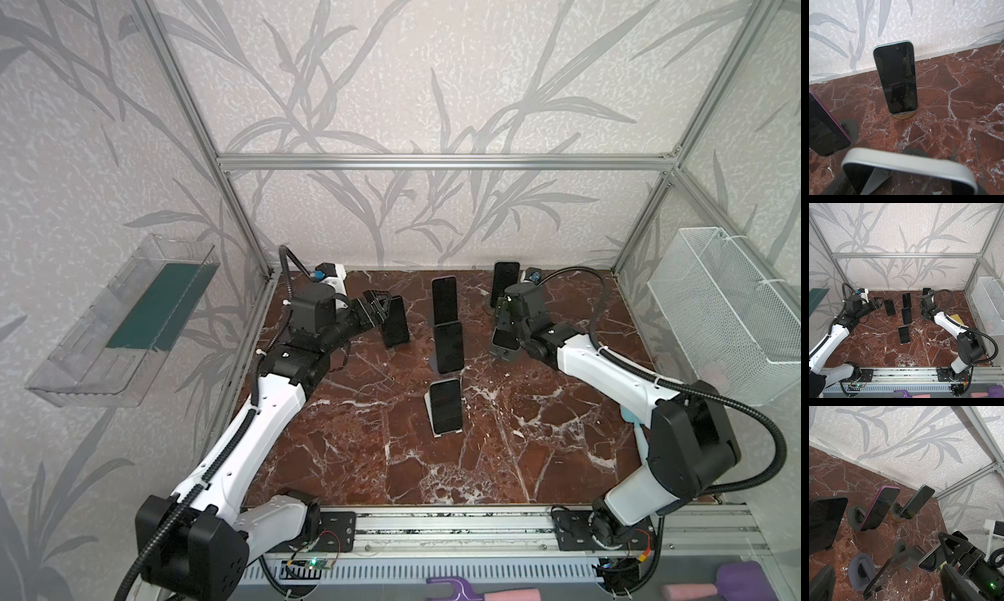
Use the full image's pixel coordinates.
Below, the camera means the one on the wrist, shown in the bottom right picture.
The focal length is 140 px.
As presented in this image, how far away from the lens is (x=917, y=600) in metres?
0.488

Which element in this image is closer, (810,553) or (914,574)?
(810,553)

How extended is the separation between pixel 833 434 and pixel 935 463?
0.475 m

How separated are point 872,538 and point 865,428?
0.347 metres

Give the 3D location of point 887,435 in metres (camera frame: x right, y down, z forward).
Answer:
(-0.071, -0.234, 0.490)

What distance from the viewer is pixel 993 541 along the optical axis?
339 mm

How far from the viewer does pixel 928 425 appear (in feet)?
1.632

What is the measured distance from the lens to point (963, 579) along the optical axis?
0.084 meters

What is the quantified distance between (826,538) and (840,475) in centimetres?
22.6

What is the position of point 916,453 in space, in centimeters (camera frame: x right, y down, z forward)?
(3.9, -20.7, 60.2)

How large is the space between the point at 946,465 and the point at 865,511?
0.478 m

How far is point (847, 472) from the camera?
468 millimetres

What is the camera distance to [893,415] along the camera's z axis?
1.411ft

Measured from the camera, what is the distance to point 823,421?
384mm

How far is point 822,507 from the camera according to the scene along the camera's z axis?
0.228m

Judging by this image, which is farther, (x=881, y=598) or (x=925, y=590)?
(x=925, y=590)

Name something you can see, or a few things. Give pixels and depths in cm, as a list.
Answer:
- phone (932, 560): 40.5 cm

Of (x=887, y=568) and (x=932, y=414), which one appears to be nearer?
(x=887, y=568)
